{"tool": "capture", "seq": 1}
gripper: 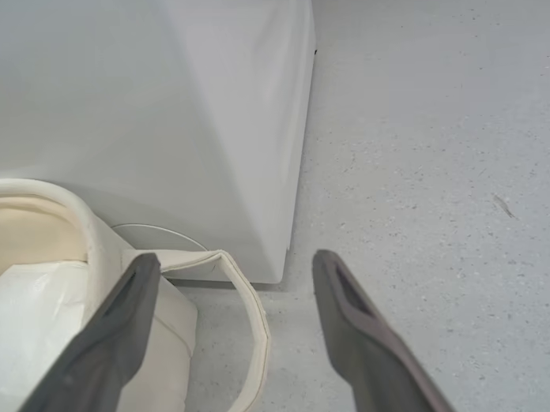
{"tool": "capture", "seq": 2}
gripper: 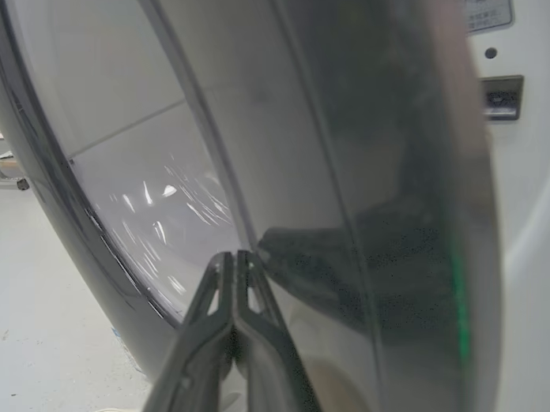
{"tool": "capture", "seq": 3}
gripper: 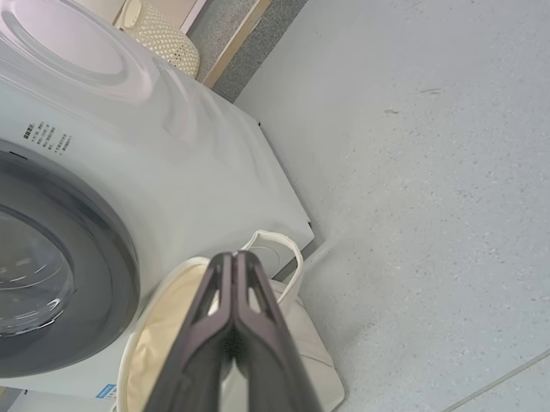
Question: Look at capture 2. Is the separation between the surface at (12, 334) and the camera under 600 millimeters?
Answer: No.

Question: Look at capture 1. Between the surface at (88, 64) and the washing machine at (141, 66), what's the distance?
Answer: 31 millimeters.

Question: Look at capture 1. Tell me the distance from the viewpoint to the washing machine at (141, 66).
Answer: 197 millimeters.

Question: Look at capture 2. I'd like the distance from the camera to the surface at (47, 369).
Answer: 795 millimeters.

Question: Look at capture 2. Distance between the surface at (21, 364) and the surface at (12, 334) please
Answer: 139 millimeters.

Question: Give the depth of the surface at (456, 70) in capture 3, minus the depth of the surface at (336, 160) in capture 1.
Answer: 119 millimeters.

